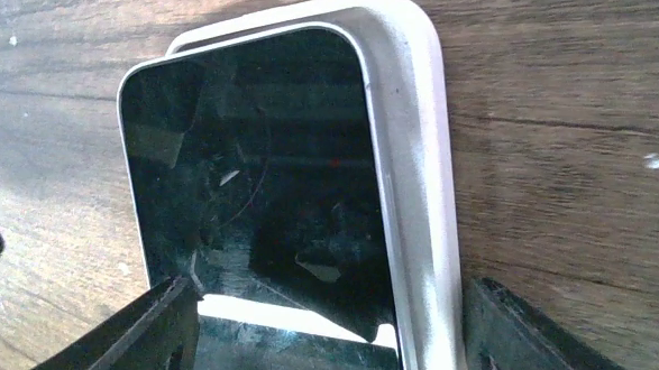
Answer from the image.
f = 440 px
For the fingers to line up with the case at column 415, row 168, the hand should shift 1.6 cm to the right.
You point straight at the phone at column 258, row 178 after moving 1.6 cm to the left and 2.3 cm up.
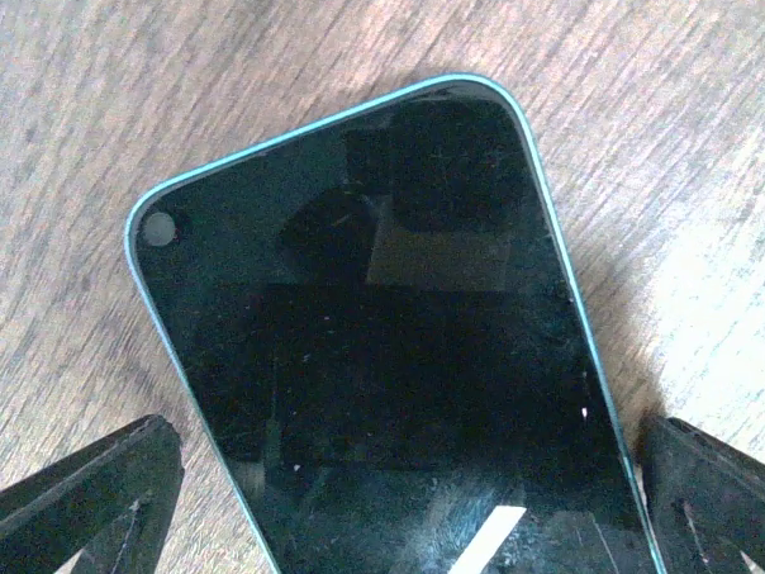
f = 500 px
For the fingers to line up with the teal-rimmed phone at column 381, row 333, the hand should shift 0.5 cm to the left.
